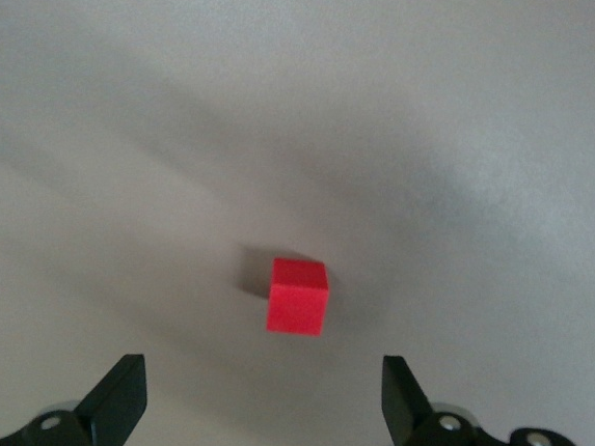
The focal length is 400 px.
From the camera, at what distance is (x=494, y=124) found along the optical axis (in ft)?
0.751

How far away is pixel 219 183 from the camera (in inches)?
9.46

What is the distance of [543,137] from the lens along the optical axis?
23.2cm

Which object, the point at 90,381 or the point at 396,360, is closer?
the point at 396,360

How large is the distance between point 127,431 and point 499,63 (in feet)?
0.794

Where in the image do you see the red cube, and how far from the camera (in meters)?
(296, 296), 0.234 meters

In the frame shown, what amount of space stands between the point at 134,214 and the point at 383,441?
265 mm

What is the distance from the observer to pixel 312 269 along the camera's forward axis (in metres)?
0.253

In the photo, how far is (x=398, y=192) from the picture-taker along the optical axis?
0.244 metres

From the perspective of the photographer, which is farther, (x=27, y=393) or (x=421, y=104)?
(x=27, y=393)

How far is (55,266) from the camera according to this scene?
0.261 meters

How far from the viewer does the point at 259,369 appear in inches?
11.67

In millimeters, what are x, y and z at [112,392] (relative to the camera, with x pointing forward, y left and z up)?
(121, 57, -52)

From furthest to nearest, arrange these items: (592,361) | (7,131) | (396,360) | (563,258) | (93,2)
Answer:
(592,361) → (563,258) → (7,131) → (93,2) → (396,360)

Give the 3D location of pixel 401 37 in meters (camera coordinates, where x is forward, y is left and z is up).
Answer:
(0.211, -0.054, 0.096)

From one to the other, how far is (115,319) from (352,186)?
18.7 centimetres

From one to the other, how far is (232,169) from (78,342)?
0.576 feet

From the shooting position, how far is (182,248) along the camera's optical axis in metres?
0.257
